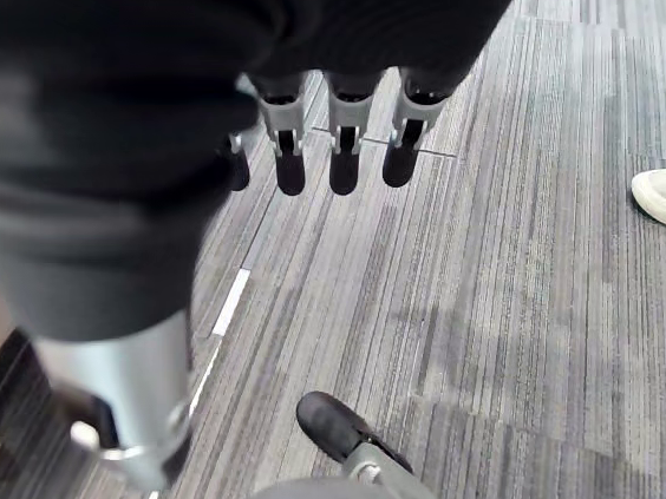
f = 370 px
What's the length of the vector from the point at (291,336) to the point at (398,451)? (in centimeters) Approximately 23.5 cm.
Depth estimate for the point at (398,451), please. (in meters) I'd estimate 0.531 m.
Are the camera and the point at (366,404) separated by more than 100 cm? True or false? False
